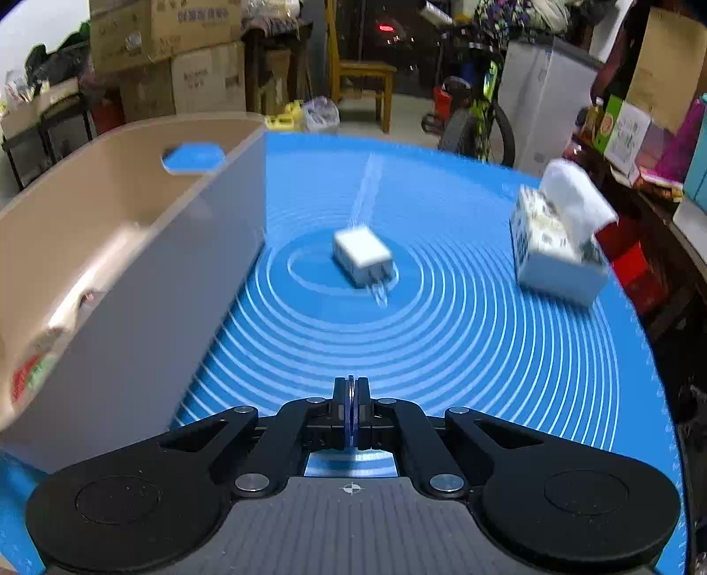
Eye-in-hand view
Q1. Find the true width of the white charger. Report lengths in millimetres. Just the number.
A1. 43

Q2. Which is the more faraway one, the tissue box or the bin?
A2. tissue box

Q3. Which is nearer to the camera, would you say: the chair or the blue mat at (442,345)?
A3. blue mat

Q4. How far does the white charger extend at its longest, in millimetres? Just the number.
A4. 60

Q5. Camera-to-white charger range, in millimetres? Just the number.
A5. 270

